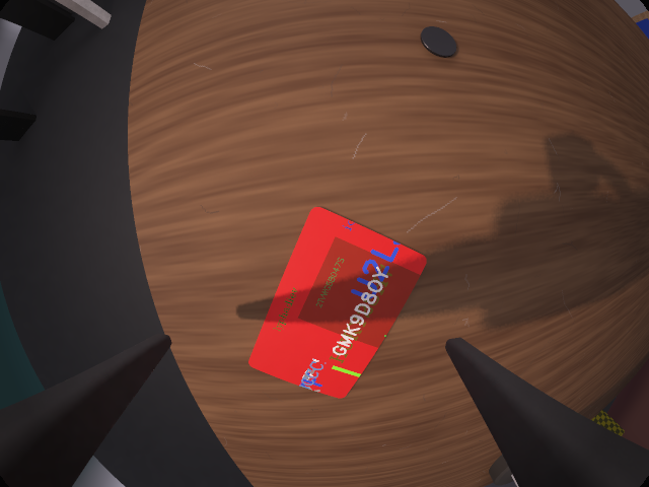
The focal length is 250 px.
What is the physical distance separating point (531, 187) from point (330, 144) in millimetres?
105

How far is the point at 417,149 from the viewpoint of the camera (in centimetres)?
9.3

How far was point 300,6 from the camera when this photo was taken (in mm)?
80

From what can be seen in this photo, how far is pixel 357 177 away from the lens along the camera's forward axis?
9.6 cm

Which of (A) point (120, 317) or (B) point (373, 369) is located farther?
(A) point (120, 317)

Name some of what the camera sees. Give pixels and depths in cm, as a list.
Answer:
- card (335, 303): 10.4 cm
- coin (438, 42): 8.1 cm

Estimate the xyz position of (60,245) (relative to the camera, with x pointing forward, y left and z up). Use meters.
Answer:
(1.022, 1.844, -0.011)

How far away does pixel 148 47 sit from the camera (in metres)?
0.082

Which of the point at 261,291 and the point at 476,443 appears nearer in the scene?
the point at 261,291

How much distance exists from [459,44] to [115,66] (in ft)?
5.864

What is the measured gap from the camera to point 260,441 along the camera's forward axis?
0.125 meters

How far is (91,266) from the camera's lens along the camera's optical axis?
1.039m

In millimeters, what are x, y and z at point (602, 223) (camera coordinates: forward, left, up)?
(95, -199, 14)

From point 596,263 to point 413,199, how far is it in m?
0.163

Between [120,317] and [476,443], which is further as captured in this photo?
[120,317]

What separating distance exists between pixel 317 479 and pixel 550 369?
0.659 feet

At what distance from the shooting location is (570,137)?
0.087 m

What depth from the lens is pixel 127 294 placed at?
3.481 ft
